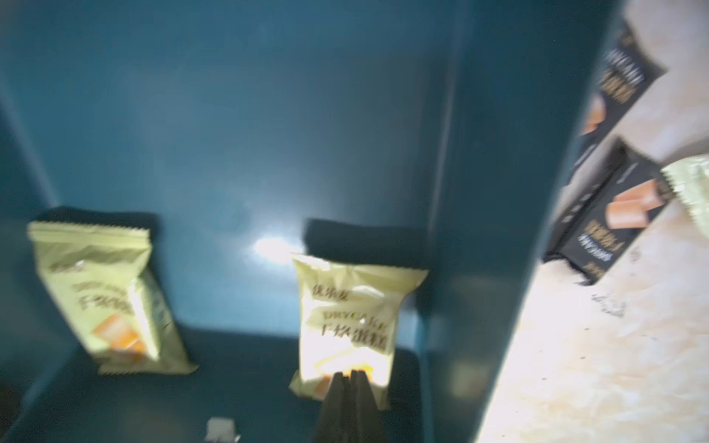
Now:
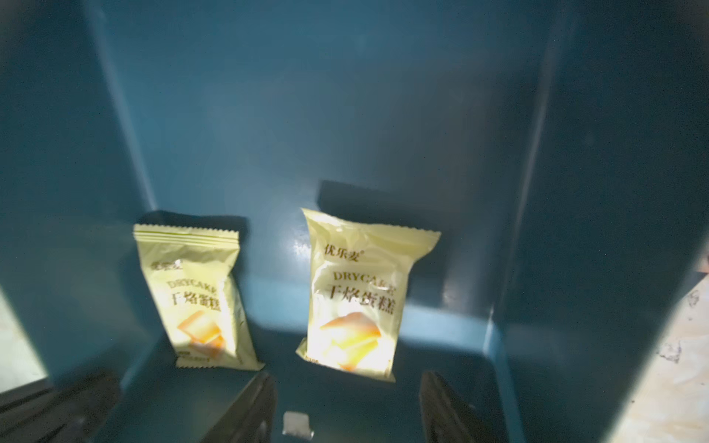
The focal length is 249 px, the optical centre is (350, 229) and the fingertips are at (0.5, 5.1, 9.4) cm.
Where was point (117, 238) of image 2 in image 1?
[10, 237]
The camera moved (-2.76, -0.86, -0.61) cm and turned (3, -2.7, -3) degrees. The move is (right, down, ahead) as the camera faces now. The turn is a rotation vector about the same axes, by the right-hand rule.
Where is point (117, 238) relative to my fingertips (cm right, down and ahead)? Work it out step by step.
Same point in image 1: (10, 237)
Lens distortion: small
Without the rotation = (10, 237) rotated by (-3, 2.7, 3) degrees = (41, 233)
Disparity in x = 41 - 117 = -76 px
Pixels from centre = 41 - 350 = -309 px
Depth = (focal length * move right - pixels from centre * move ahead) / disparity = (249 * (-2.76) - (-309) * (-0.61)) / (-76) = (-687.24 - 188.49) / (-76) = -875.73 / (-76) = 11.5 cm
Right of the camera = (x - centre x) * depth / focal length = (117 - 350) * 11.5 / 249 = -10.8 cm
Down from the camera = (y - centre y) * depth / focal length = (238 - 229) * 11.5 / 249 = 0.4 cm
From the fingertips = (right, down, depth) - fingertips = (-10.8, 0.4, 11.5) - (0.5, 5.1, 9.4) = (-11.3, -4.7, 2.1) cm
Would closing now pinch that exact spot? no
